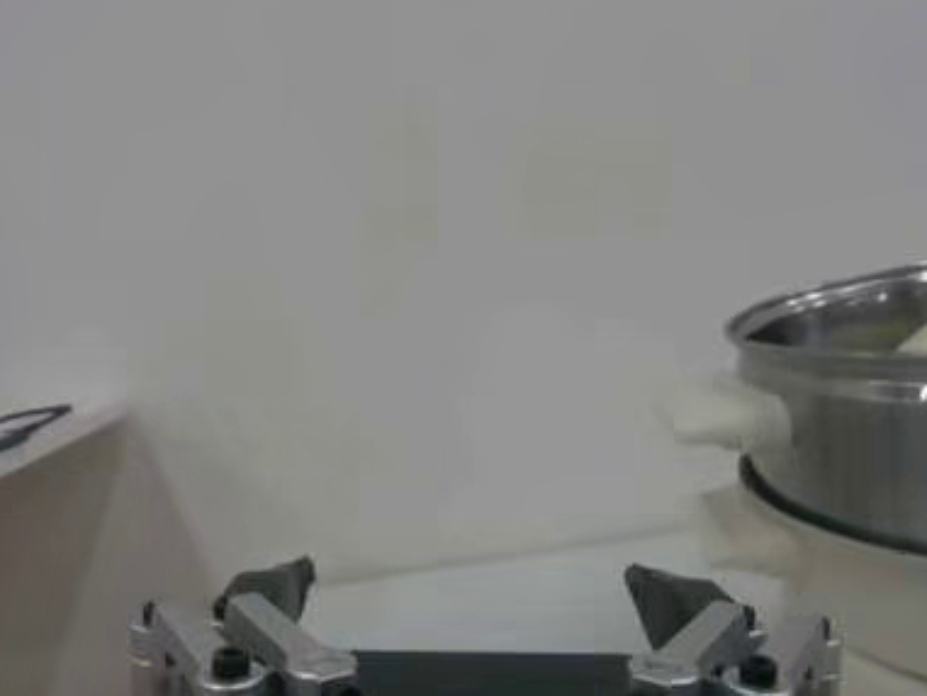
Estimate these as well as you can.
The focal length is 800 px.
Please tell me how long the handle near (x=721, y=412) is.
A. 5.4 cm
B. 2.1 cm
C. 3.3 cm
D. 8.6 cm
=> A
